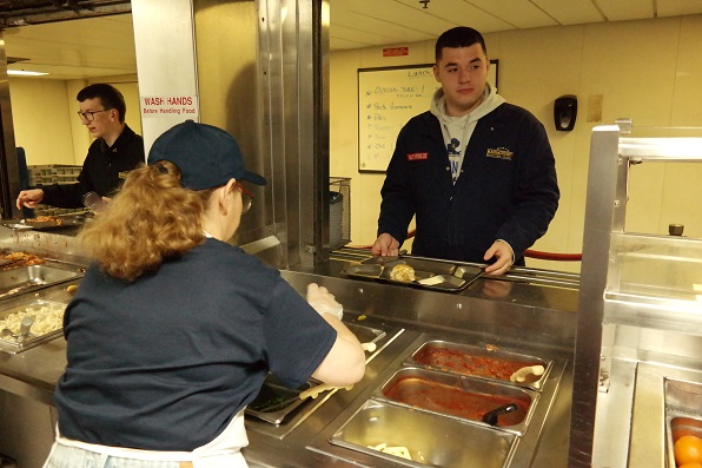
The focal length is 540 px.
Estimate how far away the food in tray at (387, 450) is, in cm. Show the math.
Endpoints: (368, 446), (411, 458)
True span ~ 10.1 cm
Span in the image = sqrt((411 - 368)**2 + (458 - 446)**2) = 45 px
Depth = focal length * true span / span in the image = 540 * 10.1 / 45 = 121.2 cm
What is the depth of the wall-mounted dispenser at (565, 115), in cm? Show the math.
Endpoints: (566, 94), (564, 132)
True span ~ 28.3 cm
Span in the image = sqrt((566 - 564)**2 + (132 - 94)**2) = 38 px
Depth = focal length * true span / span in the image = 540 * 28.3 / 38 = 402.2 cm
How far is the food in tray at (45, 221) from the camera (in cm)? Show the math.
Endpoints: (23, 222), (62, 220)
True span ~ 21.0 cm
Span in the image = sqrt((62 - 23)**2 + (222 - 220)**2) = 39 px
Depth = focal length * true span / span in the image = 540 * 21.0 / 39 = 290.8 cm
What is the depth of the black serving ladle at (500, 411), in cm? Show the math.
Endpoints: (486, 424), (514, 403)
True span ~ 7.9 cm
Span in the image = sqrt((514 - 486)**2 + (424 - 403)**2) = 35 px
Depth = focal length * true span / span in the image = 540 * 7.9 / 35 = 121.9 cm
